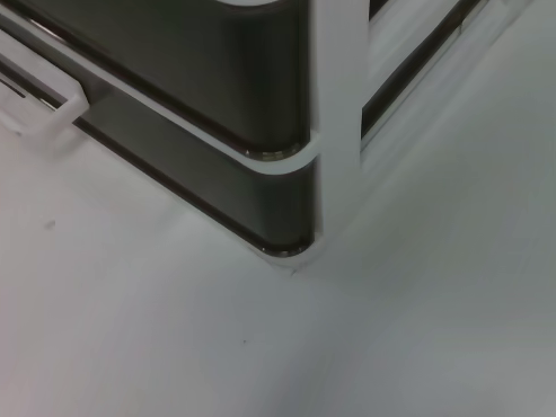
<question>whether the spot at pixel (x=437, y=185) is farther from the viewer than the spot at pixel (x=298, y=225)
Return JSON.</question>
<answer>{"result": true}</answer>
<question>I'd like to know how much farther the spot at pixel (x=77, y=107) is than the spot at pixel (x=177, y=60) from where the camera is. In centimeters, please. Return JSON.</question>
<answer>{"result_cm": 10.8}</answer>
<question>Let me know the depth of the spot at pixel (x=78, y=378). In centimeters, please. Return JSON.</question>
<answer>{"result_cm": 33.5}</answer>
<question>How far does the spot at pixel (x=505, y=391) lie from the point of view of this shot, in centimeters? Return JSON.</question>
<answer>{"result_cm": 31.8}</answer>
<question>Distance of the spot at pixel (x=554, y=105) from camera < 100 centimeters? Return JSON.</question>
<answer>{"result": true}</answer>
